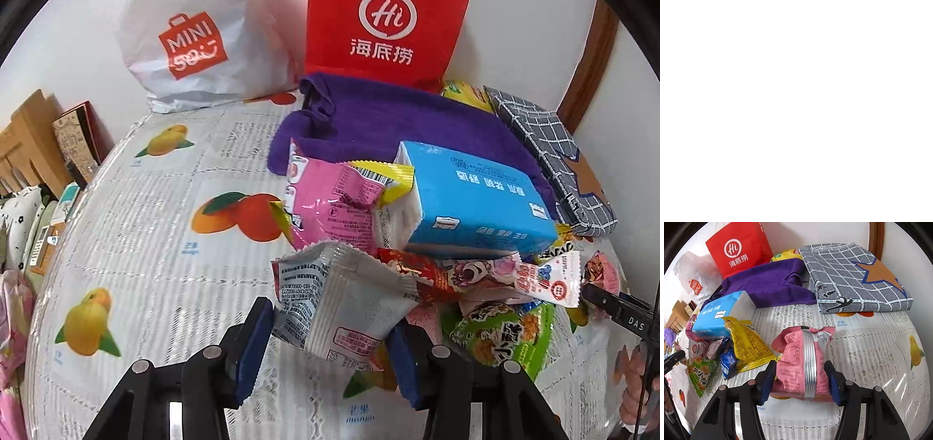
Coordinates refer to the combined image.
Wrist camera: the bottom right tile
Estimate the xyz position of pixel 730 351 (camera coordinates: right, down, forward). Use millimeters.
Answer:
(-107, 24, 131)

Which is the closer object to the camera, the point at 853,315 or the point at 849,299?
the point at 849,299

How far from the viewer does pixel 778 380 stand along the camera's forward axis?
89 millimetres

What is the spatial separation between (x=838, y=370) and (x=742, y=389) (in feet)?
0.36

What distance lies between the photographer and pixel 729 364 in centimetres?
12.0

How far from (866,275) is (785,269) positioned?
0.24 metres

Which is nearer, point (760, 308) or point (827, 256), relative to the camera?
point (760, 308)

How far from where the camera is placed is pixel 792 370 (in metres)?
0.09

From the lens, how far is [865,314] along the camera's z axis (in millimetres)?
159

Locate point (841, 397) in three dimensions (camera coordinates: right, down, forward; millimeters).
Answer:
(29, 44, 60)

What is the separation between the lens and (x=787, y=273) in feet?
0.85

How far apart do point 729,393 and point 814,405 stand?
9.1cm

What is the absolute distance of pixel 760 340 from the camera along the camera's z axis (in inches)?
5.32

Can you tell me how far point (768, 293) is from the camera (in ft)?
0.58

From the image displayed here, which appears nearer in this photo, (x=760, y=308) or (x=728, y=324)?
(x=728, y=324)

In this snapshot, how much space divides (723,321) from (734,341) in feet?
0.14

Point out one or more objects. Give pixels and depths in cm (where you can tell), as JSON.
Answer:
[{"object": "red bag", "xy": [739, 249]}, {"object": "pink bag", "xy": [798, 364], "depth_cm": 8.9}]

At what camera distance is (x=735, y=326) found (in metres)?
0.12
